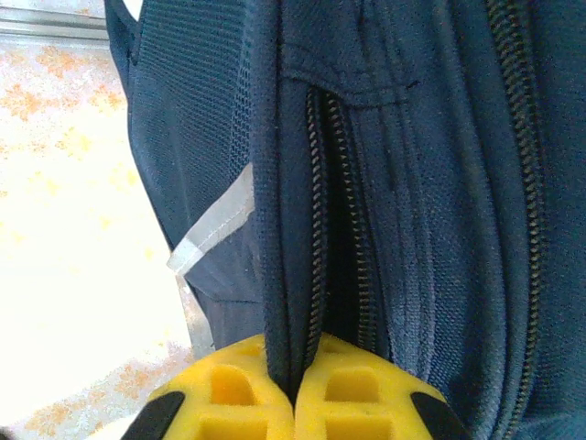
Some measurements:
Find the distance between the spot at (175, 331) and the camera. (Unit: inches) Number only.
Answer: 26.7
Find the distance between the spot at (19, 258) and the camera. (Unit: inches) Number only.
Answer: 21.7
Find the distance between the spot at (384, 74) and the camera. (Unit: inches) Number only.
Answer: 2.9
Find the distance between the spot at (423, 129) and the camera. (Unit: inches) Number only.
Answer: 3.1
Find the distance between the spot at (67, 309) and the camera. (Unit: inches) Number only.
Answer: 22.9
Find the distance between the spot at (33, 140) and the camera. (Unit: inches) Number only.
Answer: 22.5
